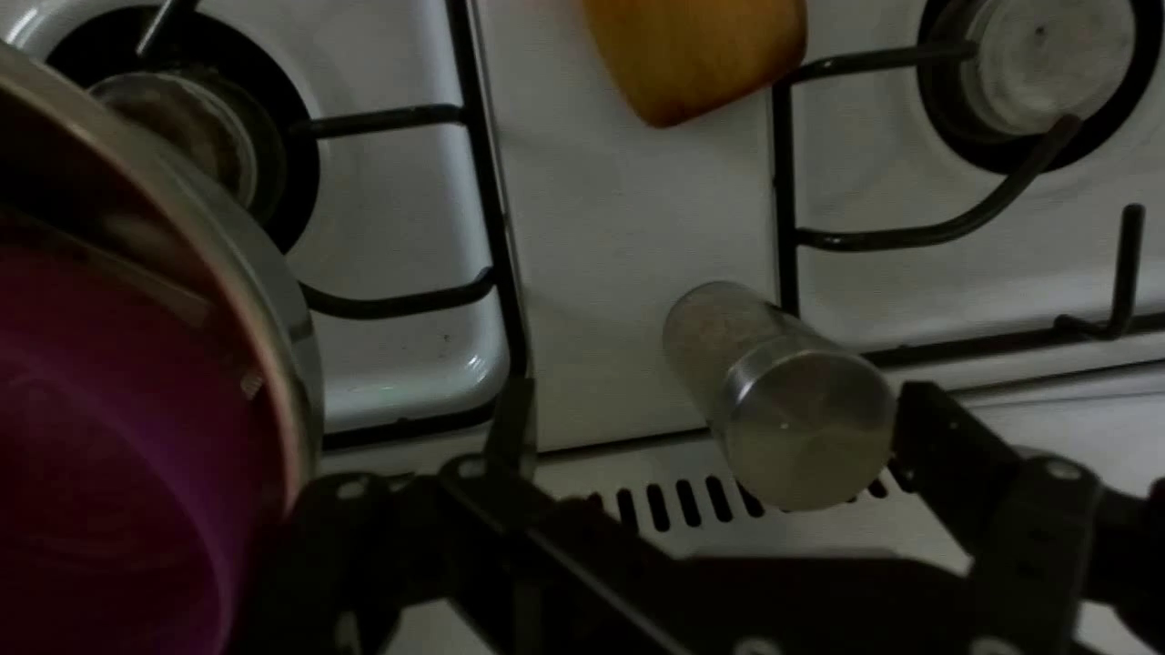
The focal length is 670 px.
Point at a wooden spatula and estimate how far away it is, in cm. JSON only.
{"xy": [693, 51], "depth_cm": 21.8}
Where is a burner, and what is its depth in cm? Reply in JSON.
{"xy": [1066, 62], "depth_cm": 24.9}
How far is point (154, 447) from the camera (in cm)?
11.1
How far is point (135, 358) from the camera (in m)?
0.121
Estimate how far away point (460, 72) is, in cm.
22.7
